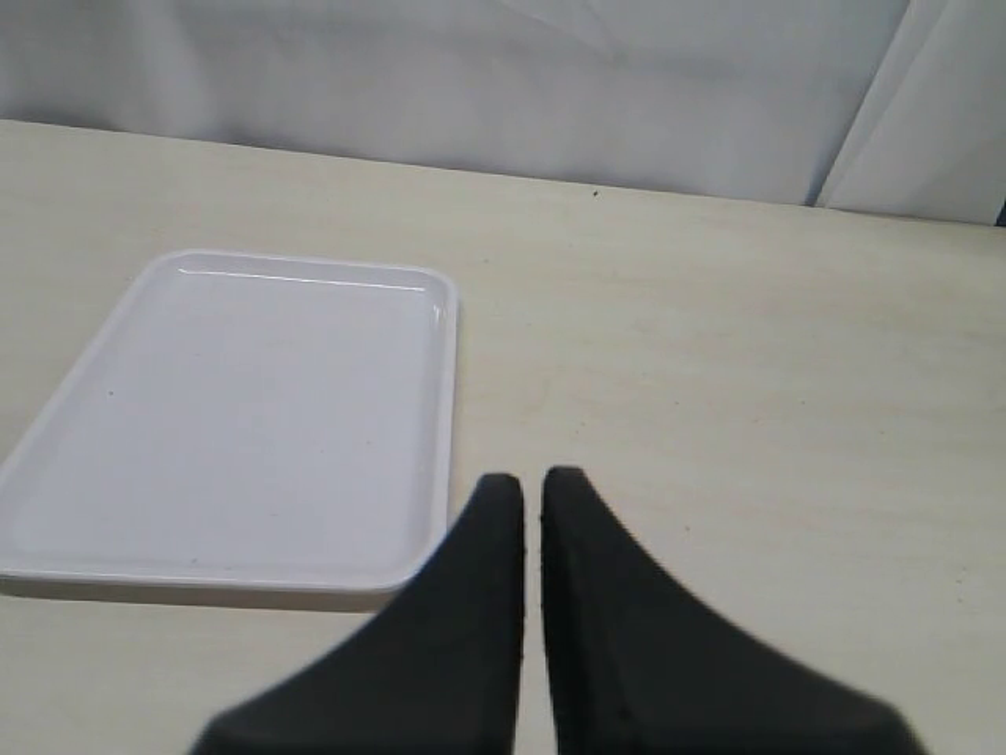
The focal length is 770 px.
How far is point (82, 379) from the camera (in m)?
0.411
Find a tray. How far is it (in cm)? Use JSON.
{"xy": [245, 433], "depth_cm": 40.3}
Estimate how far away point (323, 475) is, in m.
0.384
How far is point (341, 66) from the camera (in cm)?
69.1
